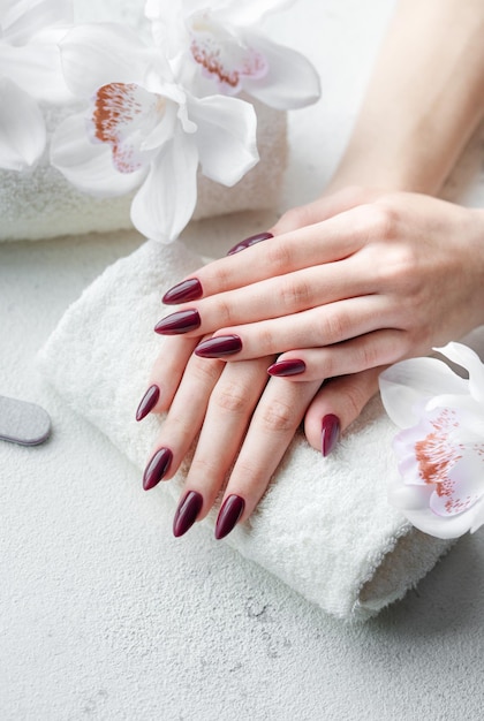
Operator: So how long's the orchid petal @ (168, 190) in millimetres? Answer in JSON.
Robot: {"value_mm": 48}
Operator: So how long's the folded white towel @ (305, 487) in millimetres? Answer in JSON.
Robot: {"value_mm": 184}
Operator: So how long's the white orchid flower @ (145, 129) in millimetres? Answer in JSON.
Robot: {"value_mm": 93}
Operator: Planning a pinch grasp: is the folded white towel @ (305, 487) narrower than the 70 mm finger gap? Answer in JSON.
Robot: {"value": false}
